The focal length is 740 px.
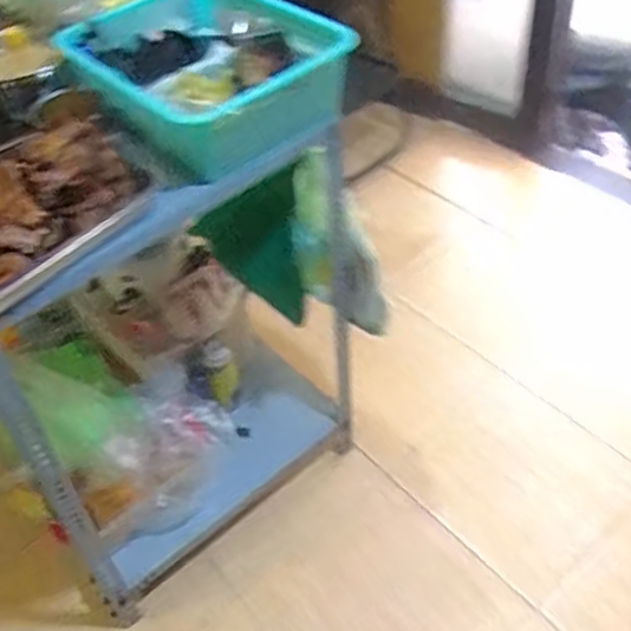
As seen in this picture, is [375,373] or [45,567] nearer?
[45,567]

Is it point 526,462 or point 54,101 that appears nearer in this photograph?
point 54,101

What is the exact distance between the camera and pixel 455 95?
2.564 m

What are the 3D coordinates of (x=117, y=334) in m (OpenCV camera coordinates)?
(-0.424, 0.042, 1.585)

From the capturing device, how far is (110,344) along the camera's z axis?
159.1cm

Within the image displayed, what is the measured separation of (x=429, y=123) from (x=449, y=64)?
20.6cm

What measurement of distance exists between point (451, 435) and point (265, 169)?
2.850 feet

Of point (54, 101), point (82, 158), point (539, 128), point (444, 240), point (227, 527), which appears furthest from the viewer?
point (539, 128)

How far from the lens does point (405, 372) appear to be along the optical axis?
1859mm

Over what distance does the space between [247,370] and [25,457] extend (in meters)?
0.603

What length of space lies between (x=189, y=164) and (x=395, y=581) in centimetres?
95.9

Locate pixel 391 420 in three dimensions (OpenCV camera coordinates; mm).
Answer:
(177, 242, 1746)

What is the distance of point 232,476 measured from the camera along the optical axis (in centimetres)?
152.8

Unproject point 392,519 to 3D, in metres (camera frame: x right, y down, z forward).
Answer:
(0.164, 0.431, 1.601)

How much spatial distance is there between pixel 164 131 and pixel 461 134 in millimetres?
1839

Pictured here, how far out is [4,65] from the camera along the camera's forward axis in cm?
116.8

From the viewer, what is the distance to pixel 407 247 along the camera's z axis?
6.931 feet

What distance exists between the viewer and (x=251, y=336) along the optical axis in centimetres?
158.0

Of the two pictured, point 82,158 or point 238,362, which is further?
point 238,362

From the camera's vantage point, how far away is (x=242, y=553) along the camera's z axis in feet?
5.154

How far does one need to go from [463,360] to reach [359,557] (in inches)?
23.46

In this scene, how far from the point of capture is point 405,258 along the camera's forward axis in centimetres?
211.0

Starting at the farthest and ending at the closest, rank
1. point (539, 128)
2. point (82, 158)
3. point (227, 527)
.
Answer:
1. point (539, 128)
2. point (227, 527)
3. point (82, 158)
